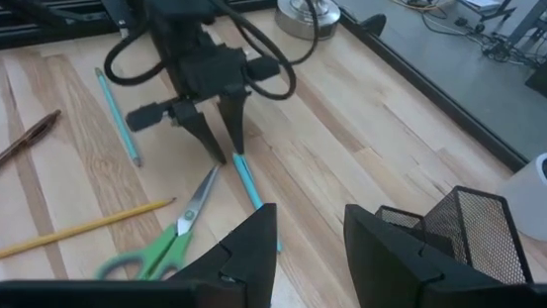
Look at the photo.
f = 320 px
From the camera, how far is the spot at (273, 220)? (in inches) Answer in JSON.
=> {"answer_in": 3.6}
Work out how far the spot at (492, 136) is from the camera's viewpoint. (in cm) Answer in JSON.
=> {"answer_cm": 49.9}
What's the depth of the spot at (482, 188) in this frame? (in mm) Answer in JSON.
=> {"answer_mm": 451}
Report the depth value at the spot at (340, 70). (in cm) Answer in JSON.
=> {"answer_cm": 57.3}
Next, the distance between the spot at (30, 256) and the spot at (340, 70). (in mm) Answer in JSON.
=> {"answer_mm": 504}
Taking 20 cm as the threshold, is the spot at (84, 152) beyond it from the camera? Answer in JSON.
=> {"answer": true}
